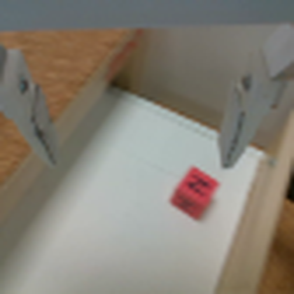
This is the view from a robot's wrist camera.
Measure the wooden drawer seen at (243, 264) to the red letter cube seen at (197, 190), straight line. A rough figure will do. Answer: about 9 centimeters
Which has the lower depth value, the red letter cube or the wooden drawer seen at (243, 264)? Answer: the wooden drawer
